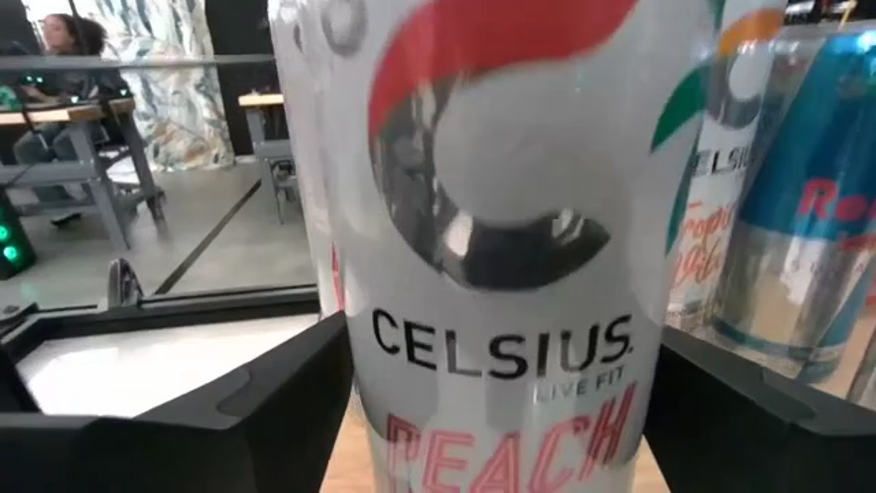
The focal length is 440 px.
[request] Operator question: is the tall can at (798, 273) on the right of the gripper?
[reply] Yes
[request] How deep is the tall can at (798, 273) relative to the fingertips, in the gripper's pointing direction?
[reply] Roughly 0.057 metres ahead of the tips.
[request] Does pointing the jaws straight at the white can at (509, 137) require an upward or a downward shift in the gripper camera image?
[reply] The gripper should go up.
[request] Can you tell how far the white can at (509, 137) is from the camera?
[reply] About 0.048 metres from the camera.
